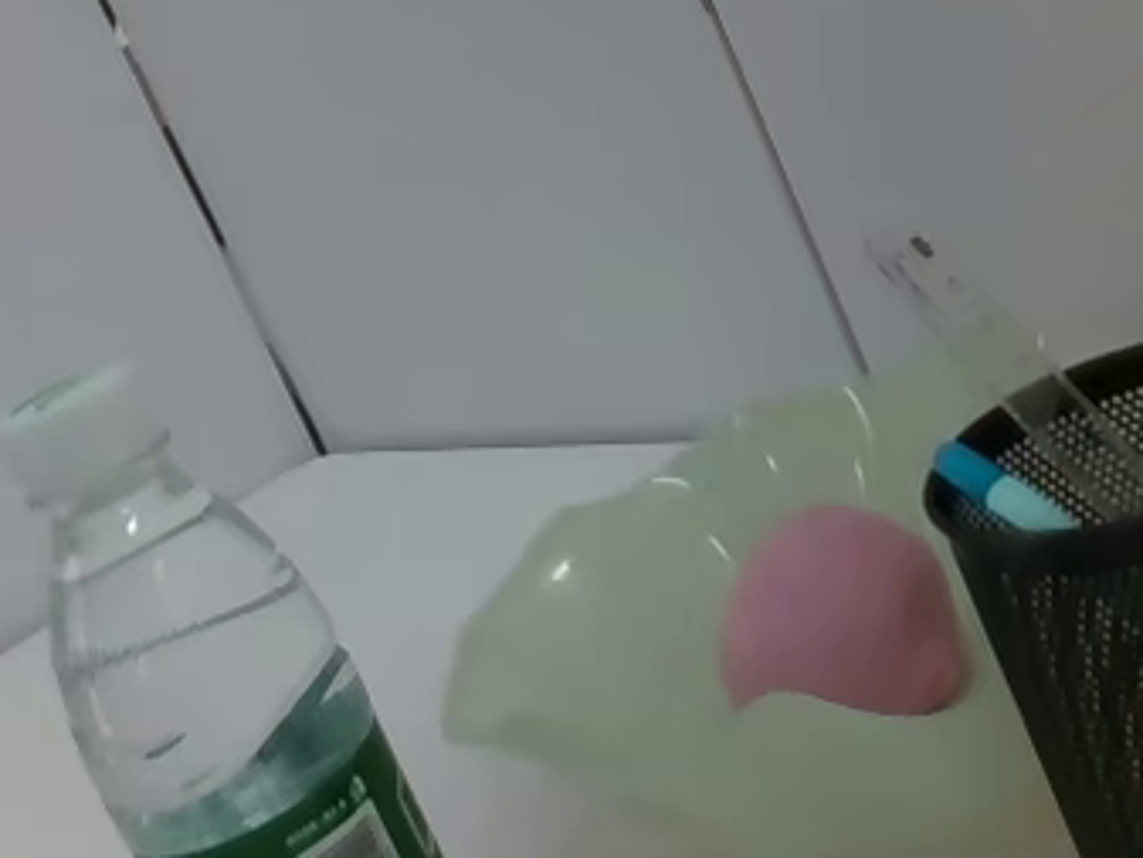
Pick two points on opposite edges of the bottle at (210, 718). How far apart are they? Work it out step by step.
Actual span ≈ 5.9 cm
Endpoints: (91, 778), (346, 651)
Apparent span = √((346 − 91)² + (778 − 651)²) = 285 px
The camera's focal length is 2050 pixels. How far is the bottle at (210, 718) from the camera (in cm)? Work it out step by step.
Depth = focal length × actual span / apparent span = 2050 × 5.9 / 285 = 42.4 cm
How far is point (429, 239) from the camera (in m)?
0.90
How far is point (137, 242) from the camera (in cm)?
101.0
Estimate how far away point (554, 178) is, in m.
0.82
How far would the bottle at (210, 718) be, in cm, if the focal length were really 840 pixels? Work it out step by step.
Depth = focal length × actual span / apparent span = 840 × 5.9 / 285 = 17.4 cm
